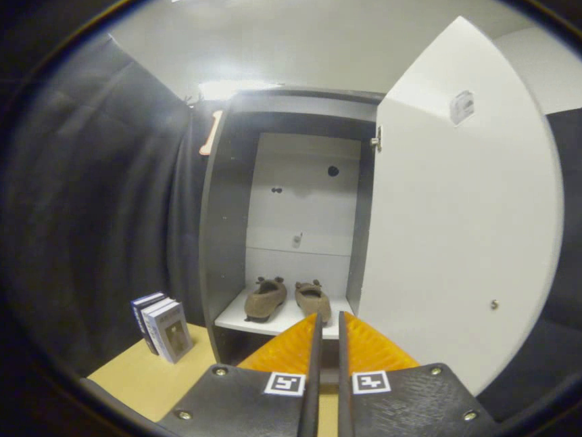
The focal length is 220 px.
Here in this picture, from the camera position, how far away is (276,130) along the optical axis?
0.667m

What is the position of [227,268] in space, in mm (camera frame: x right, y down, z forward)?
(-169, 145, 548)

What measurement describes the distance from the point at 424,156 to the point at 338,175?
49.0 centimetres

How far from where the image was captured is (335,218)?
2.316 feet

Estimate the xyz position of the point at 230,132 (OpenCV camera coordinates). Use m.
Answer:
(-0.147, -0.223, 0.464)

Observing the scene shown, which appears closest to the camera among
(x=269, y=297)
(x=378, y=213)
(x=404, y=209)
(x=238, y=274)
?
(x=404, y=209)

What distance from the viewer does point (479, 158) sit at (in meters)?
0.135

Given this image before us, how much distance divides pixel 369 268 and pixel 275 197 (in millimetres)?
429

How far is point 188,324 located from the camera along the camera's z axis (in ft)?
2.747

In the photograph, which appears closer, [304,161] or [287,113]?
[287,113]

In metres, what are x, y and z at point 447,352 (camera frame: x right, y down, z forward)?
(0.147, 0.154, 0.138)

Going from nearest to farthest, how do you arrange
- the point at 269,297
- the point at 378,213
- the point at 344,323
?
the point at 344,323, the point at 378,213, the point at 269,297

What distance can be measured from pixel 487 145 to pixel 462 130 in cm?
4.4

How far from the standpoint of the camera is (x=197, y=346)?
2.257 ft

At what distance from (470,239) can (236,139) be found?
20.78 inches

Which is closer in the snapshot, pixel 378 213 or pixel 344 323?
pixel 344 323

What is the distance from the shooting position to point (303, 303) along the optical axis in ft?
1.665

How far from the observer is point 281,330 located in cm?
43.2

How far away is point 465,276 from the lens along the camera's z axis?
14.7 centimetres

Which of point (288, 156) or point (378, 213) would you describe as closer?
point (378, 213)

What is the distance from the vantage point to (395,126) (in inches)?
12.75

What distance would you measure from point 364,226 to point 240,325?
0.420 m

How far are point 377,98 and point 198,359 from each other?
1.064 metres
